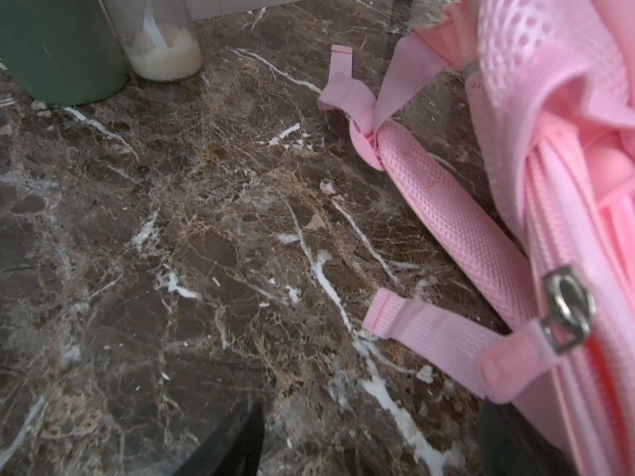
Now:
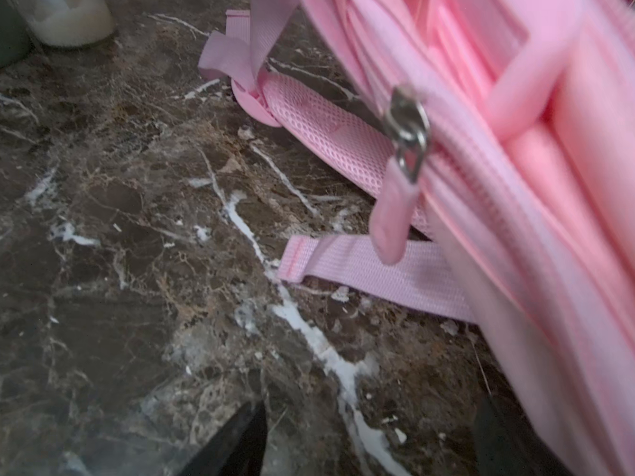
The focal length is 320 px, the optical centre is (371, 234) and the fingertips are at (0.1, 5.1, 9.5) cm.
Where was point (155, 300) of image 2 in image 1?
[254, 364]
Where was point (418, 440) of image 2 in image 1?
out of view
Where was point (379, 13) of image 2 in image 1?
[568, 184]
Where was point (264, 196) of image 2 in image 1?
[348, 259]
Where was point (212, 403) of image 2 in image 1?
out of view
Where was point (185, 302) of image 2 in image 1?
[282, 368]
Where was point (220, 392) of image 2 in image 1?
[319, 471]
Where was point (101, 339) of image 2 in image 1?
[209, 402]
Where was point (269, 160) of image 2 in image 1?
[350, 218]
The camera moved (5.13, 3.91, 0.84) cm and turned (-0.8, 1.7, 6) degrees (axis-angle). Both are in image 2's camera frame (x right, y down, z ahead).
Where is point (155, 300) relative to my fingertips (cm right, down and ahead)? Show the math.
Match in image 1: (254, 364)
Lens distortion: small
Without the rotation = (254, 364) rotated by (0.8, -1.7, -6) degrees = (258, 372)
Disparity in x = 258 - 155 = 103 px
Pixels from centre = 258 - 371 = -113 px
Depth = (focal length * move right - pixels from centre * move ahead) / disparity = (320 * 5.13 - (-113) * 0.84) / 103 = (1641.6 - (-94.92)) / 103 = 1736.52 / 103 = 16.9 cm
Right of the camera ~ -11.5 cm
Down from the camera ~ 3.3 cm
From the fingertips = (right, down, depth) - fingertips = (-11.5, 3.3, 16.9) - (0.1, 5.1, 9.5) = (-11.6, -1.8, 7.4) cm
Between the fingers? no
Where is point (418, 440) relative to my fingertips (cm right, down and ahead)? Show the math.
Match in image 1: out of view, so can't triangulate
Depth ~ 14.6 cm
Right of the camera ~ 2.2 cm
Down from the camera ~ 8.8 cm
From the fingertips = (right, down, depth) - fingertips = (2.2, 8.8, 14.6) - (0.1, 5.1, 9.5) = (2.1, 3.7, 5.1) cm
Between the fingers? no
